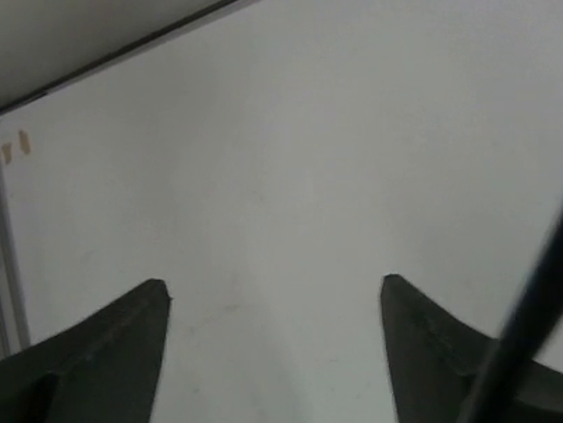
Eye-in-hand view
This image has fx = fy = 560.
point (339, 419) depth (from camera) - 368 millimetres
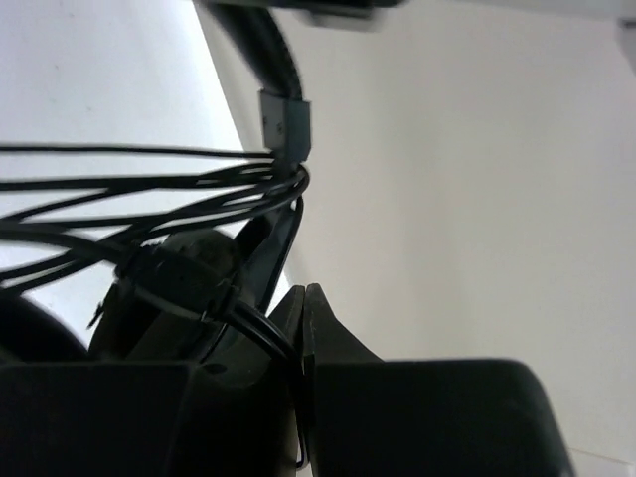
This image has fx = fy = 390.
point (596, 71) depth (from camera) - 363 millimetres
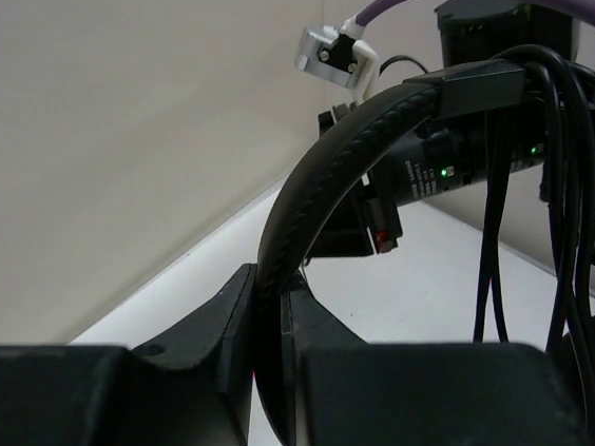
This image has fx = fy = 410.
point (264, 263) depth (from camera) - 115 millimetres
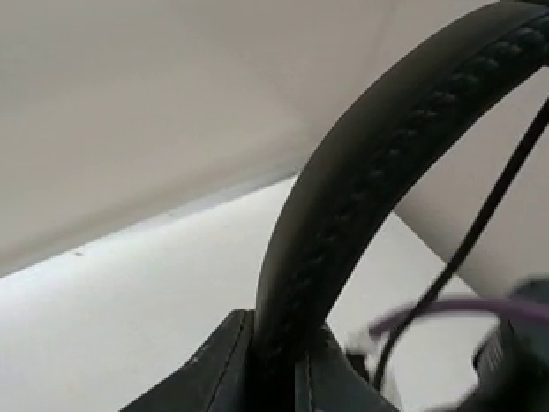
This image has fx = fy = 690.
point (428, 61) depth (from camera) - 110 millimetres
